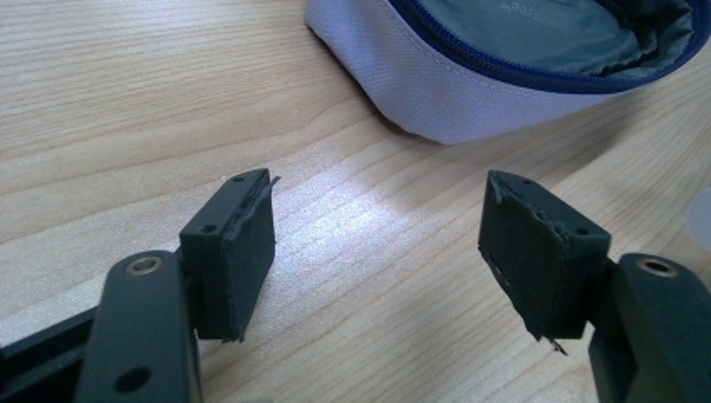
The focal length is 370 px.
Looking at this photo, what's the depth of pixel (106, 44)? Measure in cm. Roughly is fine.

13 centimetres.

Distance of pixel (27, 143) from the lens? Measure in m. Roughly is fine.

0.11 metres.

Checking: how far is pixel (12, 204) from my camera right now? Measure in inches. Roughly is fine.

4 inches.

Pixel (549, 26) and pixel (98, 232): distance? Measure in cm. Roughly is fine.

24 centimetres.

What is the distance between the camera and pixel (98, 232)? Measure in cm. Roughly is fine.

10 centimetres.

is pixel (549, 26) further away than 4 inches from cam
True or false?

True.

